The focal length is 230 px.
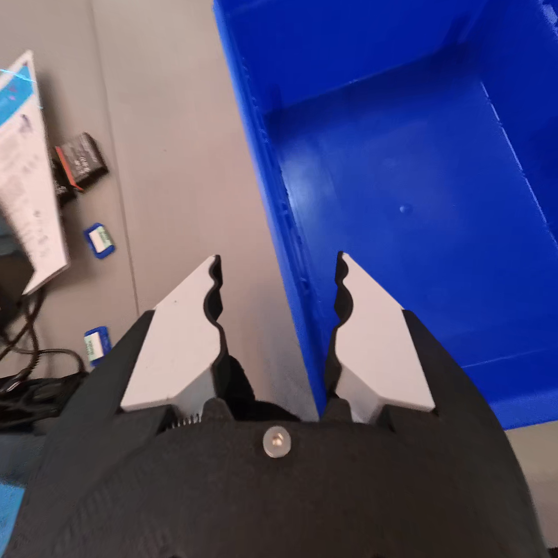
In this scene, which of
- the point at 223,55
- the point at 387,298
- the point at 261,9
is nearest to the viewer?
the point at 387,298

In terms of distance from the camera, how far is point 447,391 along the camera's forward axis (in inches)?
2.46

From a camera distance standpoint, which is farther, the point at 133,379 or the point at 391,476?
the point at 133,379

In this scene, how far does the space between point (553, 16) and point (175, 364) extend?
11.39 inches

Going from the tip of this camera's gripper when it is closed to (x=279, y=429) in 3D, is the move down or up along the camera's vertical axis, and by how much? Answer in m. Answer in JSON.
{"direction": "down", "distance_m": 0.049}

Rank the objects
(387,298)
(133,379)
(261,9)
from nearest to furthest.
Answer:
(133,379) → (387,298) → (261,9)

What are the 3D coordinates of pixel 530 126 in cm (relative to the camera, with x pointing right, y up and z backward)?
(18.7, 11.3, -17.4)

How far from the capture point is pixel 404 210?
0.641 ft

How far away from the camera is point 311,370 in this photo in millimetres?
106

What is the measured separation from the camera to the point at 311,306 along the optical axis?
0.15 metres

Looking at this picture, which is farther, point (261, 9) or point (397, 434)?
point (261, 9)

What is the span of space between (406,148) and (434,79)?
6.7 centimetres

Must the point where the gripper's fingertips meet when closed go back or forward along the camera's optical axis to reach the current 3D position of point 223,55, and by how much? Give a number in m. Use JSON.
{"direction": "forward", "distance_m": 0.091}

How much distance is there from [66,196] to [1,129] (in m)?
0.13

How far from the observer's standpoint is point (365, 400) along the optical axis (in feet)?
0.21

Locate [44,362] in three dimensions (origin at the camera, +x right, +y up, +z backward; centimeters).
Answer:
(-24.4, -8.7, -24.3)

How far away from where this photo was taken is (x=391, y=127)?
205 mm

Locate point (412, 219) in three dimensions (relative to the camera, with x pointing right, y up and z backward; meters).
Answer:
(0.111, 0.049, -0.194)

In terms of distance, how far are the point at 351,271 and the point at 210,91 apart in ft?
0.82

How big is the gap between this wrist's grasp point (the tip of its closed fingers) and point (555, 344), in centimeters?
21.0

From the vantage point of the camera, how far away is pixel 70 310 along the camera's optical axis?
0.809 ft

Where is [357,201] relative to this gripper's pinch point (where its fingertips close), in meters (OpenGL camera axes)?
(0.067, 0.051, -0.050)

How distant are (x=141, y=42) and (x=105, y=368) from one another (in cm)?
36.4

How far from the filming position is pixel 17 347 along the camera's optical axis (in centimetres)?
24.9

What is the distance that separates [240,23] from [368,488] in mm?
238

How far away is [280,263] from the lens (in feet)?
0.35

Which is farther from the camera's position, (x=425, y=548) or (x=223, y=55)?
(x=223, y=55)
